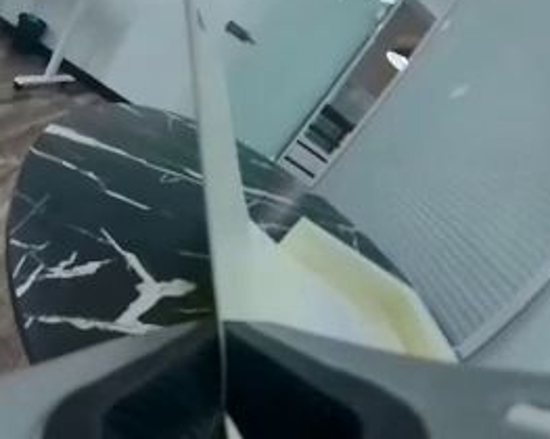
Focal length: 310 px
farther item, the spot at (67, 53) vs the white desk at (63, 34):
the spot at (67, 53)
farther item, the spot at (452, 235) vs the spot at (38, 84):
the spot at (38, 84)
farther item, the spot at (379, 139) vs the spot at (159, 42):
the spot at (159, 42)
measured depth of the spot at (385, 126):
4.2 ft
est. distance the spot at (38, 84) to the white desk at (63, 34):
1.2 ft
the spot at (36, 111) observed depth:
4.4 ft
